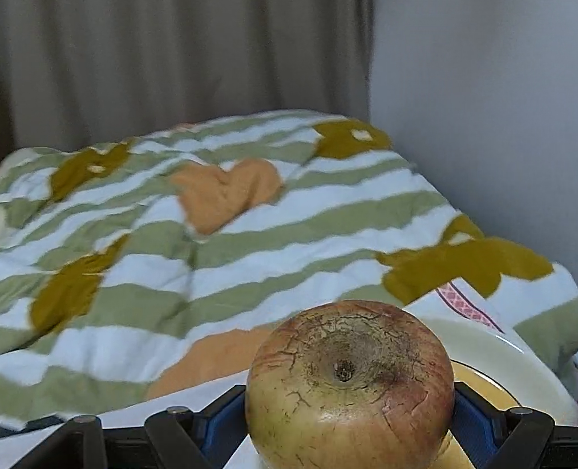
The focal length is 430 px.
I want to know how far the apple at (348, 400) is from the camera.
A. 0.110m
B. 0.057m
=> A
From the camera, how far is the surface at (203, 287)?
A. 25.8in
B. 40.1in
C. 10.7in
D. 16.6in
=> A
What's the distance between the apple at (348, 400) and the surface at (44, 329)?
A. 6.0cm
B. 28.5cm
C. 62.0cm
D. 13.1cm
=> C
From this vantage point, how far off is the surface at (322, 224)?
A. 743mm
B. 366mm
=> A
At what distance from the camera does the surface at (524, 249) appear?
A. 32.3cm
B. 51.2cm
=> B
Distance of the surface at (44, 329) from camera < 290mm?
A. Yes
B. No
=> B
